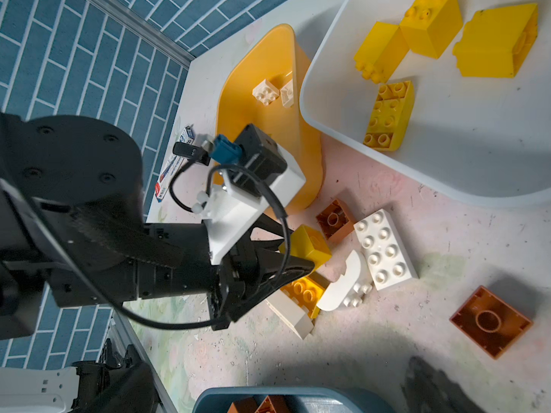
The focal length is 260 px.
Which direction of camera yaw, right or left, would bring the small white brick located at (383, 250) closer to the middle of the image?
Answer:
right
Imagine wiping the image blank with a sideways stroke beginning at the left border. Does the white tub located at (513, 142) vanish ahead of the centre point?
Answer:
no
